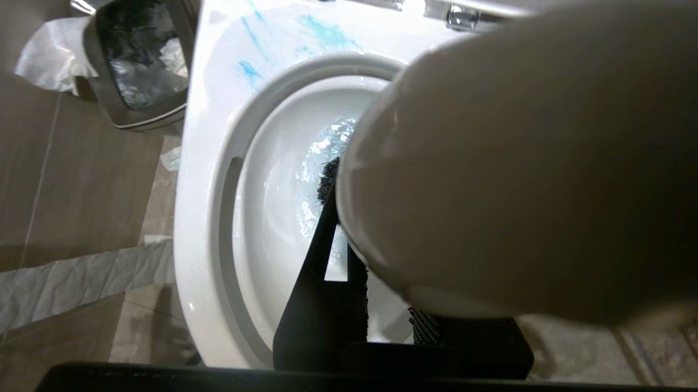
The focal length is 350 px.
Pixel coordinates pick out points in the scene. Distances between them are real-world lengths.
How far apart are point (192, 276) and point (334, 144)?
0.27 meters

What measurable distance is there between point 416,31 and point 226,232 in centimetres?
31.7

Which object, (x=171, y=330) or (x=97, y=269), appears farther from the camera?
(x=171, y=330)

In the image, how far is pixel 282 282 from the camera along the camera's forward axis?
0.50 metres

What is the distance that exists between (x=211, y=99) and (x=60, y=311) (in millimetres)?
450

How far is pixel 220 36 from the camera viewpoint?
379 millimetres

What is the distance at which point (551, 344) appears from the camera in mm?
771

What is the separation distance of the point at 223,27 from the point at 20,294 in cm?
45.6

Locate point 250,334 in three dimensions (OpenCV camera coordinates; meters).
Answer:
(-0.122, 0.169, 0.429)

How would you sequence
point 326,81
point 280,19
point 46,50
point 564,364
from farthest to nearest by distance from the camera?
point 564,364
point 46,50
point 326,81
point 280,19

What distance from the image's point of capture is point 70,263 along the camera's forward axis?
1.754 feet

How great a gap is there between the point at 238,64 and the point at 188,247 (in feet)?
0.69

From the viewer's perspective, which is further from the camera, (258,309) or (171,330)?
(171,330)

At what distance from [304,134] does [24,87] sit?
415 millimetres

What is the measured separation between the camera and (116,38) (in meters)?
0.57

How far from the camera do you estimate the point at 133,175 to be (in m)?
0.78

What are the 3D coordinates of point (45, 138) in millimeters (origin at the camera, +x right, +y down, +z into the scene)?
(-488, -91, 563)

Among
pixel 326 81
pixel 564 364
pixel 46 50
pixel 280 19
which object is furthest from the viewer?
pixel 564 364

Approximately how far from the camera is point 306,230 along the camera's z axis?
528 mm

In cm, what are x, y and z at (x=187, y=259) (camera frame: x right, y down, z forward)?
(-18.2, 7.3, 39.6)

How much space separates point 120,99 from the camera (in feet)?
1.75

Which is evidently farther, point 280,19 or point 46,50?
point 46,50

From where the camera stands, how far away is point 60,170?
605 mm
